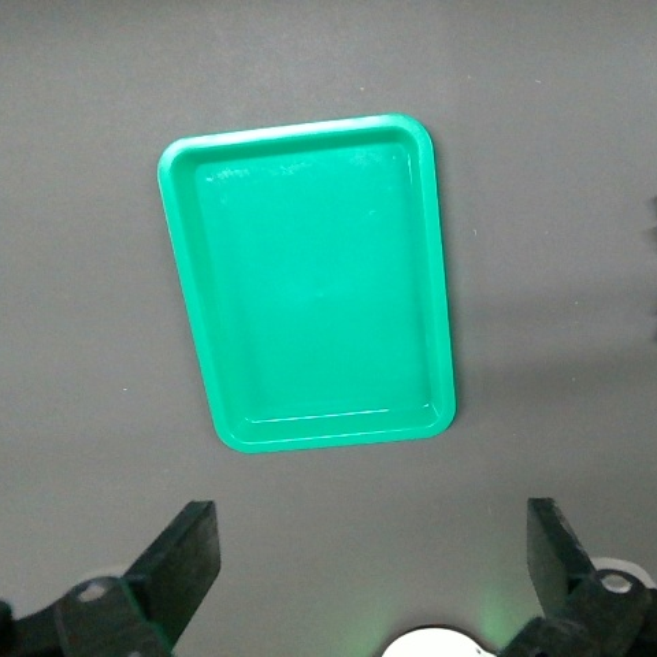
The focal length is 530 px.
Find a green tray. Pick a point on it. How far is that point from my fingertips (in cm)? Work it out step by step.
Where the fingertips would meet: at (374, 534), depth ≈ 16.4 cm
Green tray: at (304, 226), depth ≈ 54.1 cm
Forward = object depth - fingertip depth = 54.1 - 16.4 = 37.7 cm
Right of the fingertips ≈ -9.5 cm
Down from the fingertips ≈ -17.2 cm
Total distance = √(forward² + right² + down²) = √(37.7² + (-9.5)² + (-17.2)²) = 42.5 cm
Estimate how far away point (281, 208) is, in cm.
53.6
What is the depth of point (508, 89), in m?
0.503
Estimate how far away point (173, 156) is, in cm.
49.7
